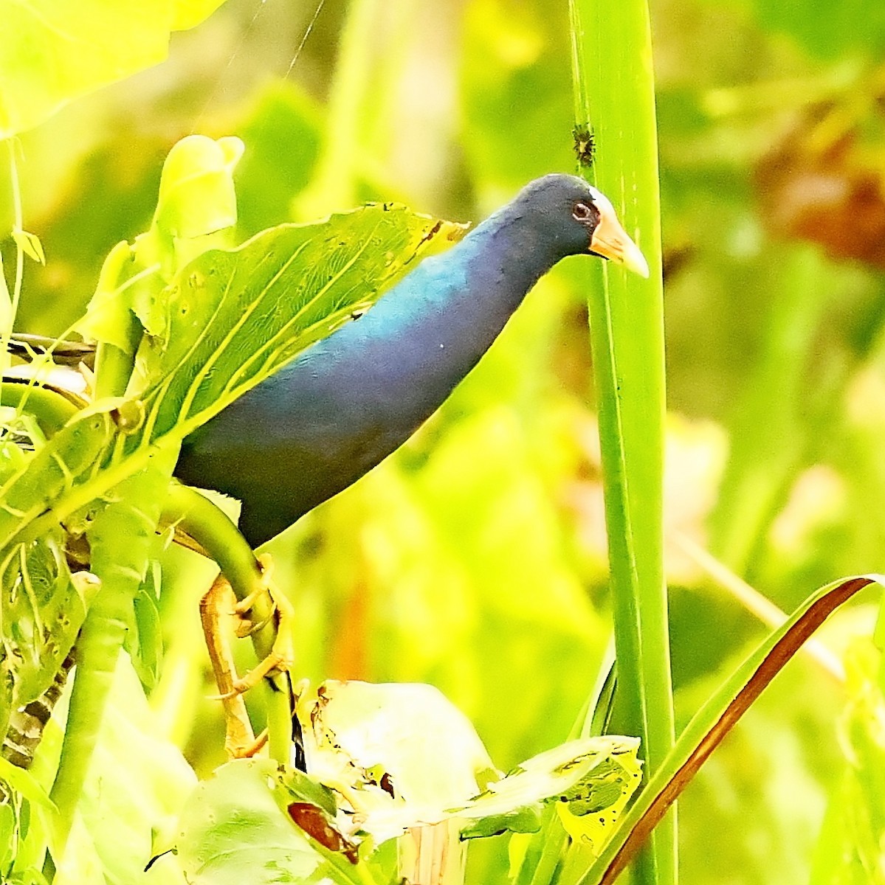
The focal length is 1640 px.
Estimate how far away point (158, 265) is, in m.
0.661
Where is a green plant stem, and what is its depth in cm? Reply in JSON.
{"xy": [243, 585], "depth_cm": 69.7}
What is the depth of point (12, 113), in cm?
67.6
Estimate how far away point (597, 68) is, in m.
0.730
